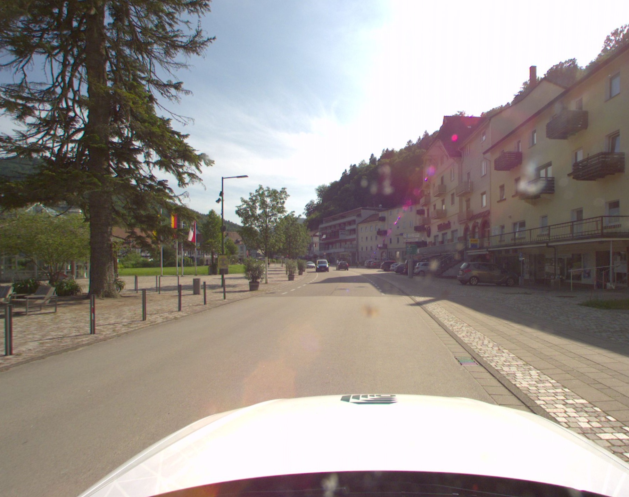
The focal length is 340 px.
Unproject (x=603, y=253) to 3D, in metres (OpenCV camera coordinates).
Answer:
(16.71, 0.21, 17.22)

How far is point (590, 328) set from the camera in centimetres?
655

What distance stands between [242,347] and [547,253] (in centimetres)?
2389

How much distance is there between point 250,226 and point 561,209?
72.5ft

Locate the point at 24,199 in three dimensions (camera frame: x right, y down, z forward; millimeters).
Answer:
(-10073, -1647, 13712)

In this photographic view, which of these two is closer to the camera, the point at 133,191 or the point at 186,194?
the point at 133,191

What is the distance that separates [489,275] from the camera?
21.0m

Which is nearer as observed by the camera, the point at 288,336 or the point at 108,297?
the point at 288,336

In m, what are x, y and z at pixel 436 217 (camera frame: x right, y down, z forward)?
(17.41, -4.34, 45.85)

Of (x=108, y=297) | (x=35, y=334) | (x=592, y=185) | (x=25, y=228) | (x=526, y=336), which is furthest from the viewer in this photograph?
(x=25, y=228)

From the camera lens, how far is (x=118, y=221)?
18270 millimetres

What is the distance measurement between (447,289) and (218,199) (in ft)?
50.3

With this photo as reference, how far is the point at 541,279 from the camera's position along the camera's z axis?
2329 centimetres

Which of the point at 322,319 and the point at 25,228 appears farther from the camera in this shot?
the point at 25,228

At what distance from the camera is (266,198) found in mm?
26232

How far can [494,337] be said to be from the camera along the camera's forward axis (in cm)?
657

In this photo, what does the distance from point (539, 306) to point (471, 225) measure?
2808 centimetres

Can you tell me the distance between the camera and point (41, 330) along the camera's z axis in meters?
8.91

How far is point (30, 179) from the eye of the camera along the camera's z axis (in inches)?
572

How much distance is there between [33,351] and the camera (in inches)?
278

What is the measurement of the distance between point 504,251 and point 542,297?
54.4 ft

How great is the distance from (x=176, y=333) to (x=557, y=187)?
2446cm

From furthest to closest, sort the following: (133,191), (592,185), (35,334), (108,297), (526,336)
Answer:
(592,185)
(108,297)
(133,191)
(35,334)
(526,336)
